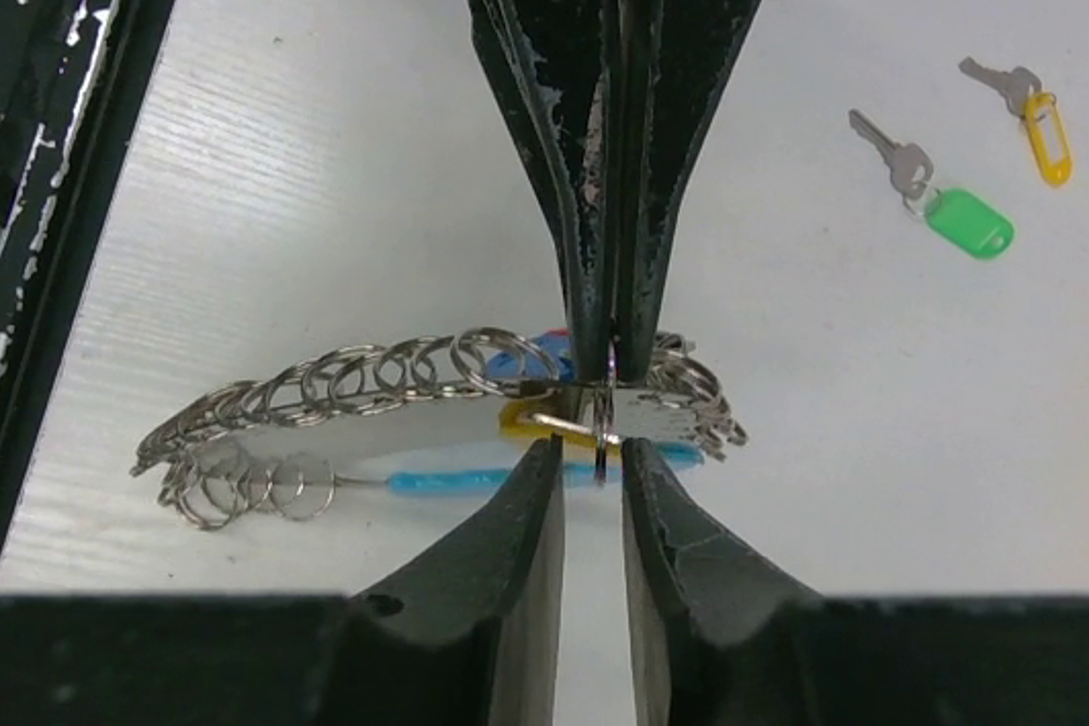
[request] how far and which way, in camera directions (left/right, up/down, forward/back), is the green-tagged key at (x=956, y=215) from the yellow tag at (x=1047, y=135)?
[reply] 61 millimeters left / 47 millimeters down / 33 millimeters back
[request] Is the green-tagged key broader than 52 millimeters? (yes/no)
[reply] no
